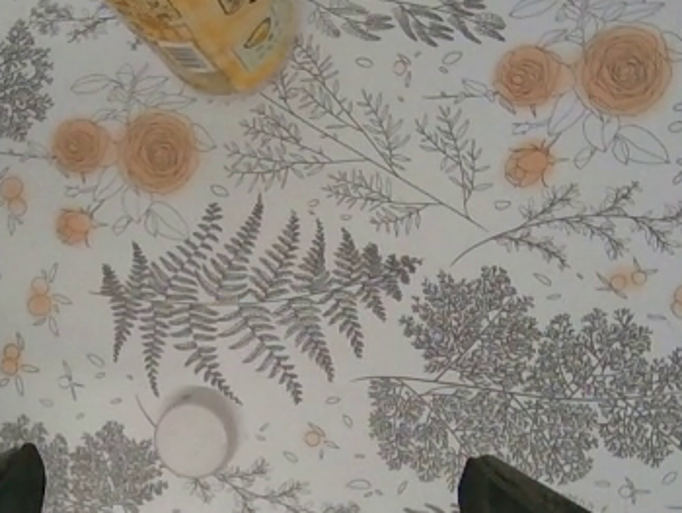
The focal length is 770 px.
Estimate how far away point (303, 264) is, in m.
0.371
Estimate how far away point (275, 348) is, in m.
0.378
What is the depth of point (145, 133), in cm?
37.8
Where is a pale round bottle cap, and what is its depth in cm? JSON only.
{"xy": [191, 432], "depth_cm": 37.5}
